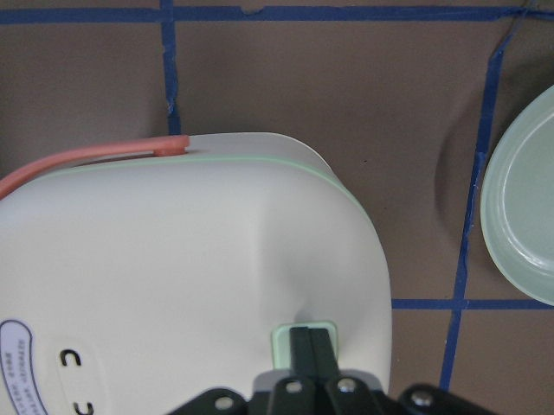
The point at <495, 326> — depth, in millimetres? 363 millimetres
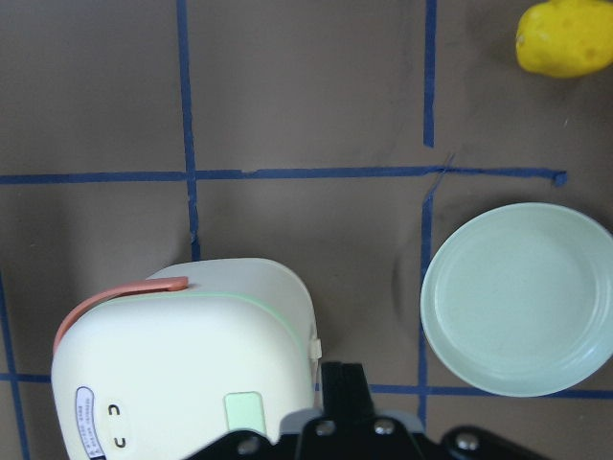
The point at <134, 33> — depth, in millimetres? 421 millimetres
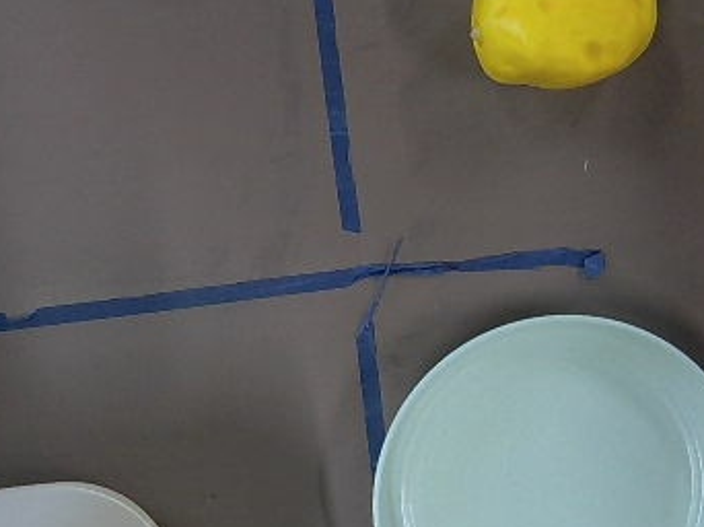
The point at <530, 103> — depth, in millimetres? 511 millimetres
